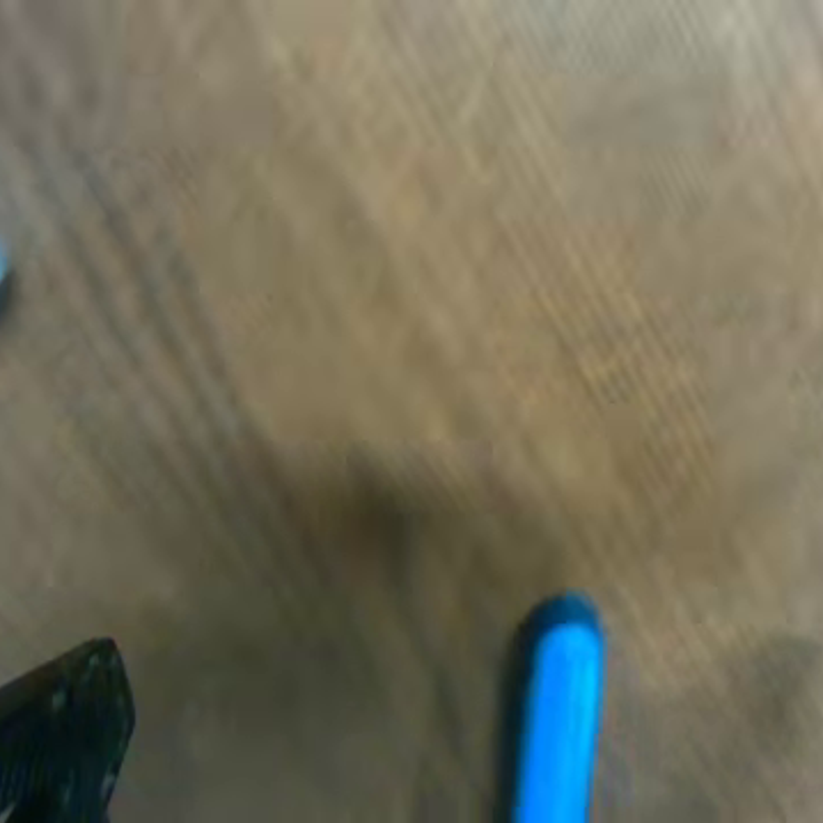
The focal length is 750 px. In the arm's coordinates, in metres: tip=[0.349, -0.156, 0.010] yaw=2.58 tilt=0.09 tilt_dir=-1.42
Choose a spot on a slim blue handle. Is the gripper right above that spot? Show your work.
Slim blue handle: pixel (567, 643)
Going straight down, the gripper lands at: (493, 586)
Error right in the image ~ 0.011 m
Error up in the image ~ -0.004 m
Image right, in the arm's axes = (cos(yaw), sin(yaw)) = (cos(2.58), sin(2.58)) = (-0.846, 0.533)
Image up, in the arm's axes = (-sin(yaw), cos(yaw)) = (-0.533, -0.846)
Move = error right * image right + error up * image up = 0.011 * (-0.846, 0.533) + (-0.004) * (-0.533, -0.846) = (-0.007, 0.009) m
Goal = tip + move = (0.349, -0.156) + (-0.007, 0.009) = (0.342, -0.147) m
Distance to move = sqrt((-0.007)**2 + 0.009**2) = 0.011 m
Lined up (within 0.02 m)? 0.011 < 0.02, so yes
